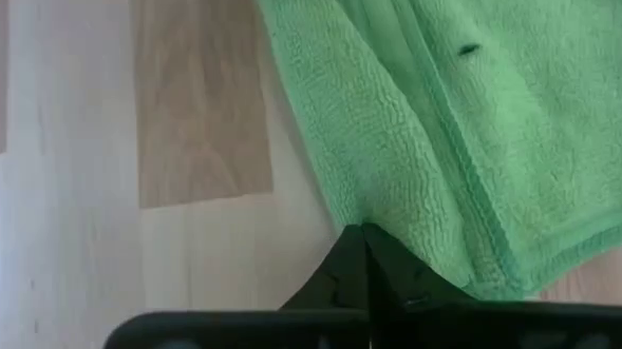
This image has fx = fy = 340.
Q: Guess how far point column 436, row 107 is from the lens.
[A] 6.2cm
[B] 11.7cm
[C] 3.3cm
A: B
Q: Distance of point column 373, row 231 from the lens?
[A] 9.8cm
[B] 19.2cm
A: A
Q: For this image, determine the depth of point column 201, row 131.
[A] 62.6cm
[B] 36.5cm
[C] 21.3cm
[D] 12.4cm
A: D
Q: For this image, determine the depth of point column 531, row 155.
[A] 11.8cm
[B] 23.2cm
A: A
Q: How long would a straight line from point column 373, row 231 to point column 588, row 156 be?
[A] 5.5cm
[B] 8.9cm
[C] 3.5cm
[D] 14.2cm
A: B
